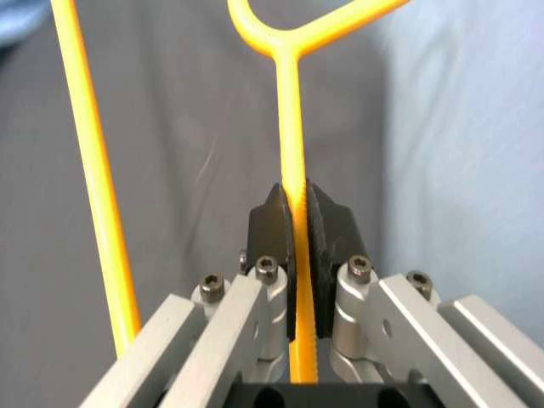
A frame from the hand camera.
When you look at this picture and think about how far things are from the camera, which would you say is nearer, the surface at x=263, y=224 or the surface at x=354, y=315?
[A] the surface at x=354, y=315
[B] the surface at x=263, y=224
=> [A]
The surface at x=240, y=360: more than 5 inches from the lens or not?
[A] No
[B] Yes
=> [A]
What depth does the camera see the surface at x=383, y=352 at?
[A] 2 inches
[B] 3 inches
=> [B]
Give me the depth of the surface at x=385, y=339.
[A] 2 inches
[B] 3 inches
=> [B]
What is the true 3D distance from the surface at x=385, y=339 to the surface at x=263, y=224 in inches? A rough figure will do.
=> 2 inches
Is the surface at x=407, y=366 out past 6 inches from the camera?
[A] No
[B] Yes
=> [A]
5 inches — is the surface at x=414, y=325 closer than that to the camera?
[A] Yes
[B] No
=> [A]
